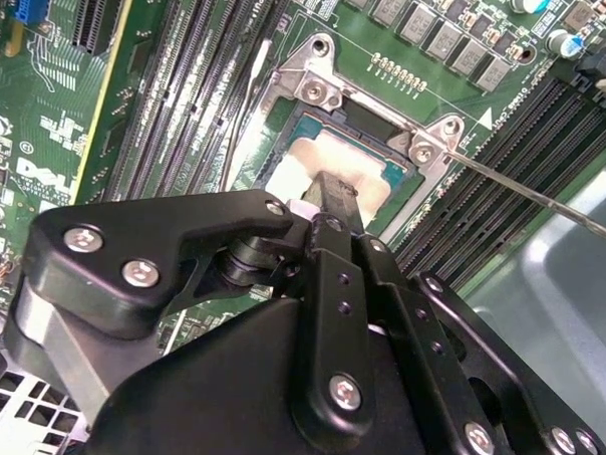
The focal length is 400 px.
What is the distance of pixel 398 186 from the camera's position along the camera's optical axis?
0.514ft

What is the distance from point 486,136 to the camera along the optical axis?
0.489 feet

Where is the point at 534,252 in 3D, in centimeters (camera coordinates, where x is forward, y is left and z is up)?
(17.3, -10.1, -1.1)

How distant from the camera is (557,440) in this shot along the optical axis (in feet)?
0.265

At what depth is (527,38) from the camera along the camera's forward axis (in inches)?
5.13

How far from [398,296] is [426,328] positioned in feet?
0.036

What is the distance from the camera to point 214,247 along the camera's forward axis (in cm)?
9.7

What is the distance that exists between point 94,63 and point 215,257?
0.087m

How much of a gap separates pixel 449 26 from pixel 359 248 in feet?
0.248

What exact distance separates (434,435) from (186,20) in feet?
0.441

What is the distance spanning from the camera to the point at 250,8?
4.97 inches

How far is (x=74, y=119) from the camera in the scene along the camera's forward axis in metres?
0.149

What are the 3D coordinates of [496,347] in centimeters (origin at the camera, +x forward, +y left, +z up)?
(10.3, -5.0, -3.1)

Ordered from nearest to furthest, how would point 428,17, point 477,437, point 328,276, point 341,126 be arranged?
point 477,437
point 328,276
point 428,17
point 341,126

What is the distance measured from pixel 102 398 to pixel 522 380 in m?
0.090

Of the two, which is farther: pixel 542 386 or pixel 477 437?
pixel 542 386

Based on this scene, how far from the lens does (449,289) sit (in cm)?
12.2

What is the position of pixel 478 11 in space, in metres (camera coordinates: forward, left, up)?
(0.126, -0.057, 0.070)

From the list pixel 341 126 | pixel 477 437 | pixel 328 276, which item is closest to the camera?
pixel 477 437

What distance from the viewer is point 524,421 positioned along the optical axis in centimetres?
8.7

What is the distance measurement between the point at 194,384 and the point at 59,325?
2.5 cm

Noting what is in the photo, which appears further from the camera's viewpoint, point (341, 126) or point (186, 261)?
point (341, 126)

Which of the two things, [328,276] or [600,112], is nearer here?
[328,276]
